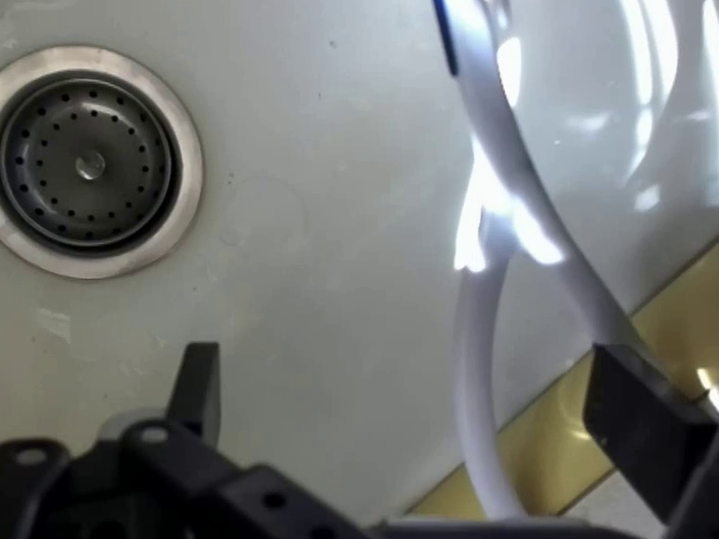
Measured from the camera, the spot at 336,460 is 36 centimeters away.
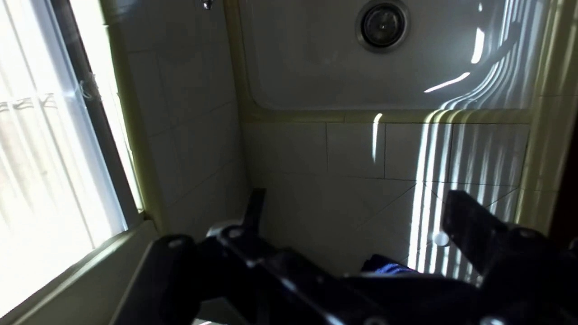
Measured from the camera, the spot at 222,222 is 64 centimeters away.
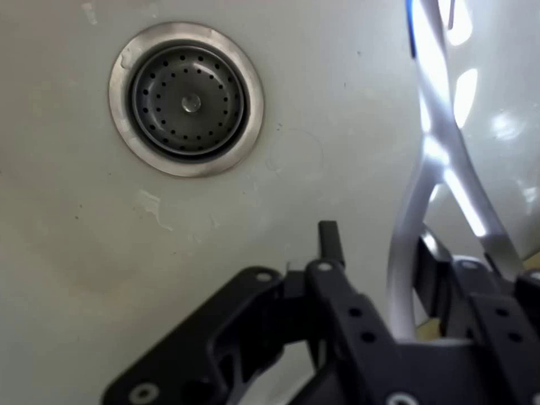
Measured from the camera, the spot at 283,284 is 12 centimeters away.
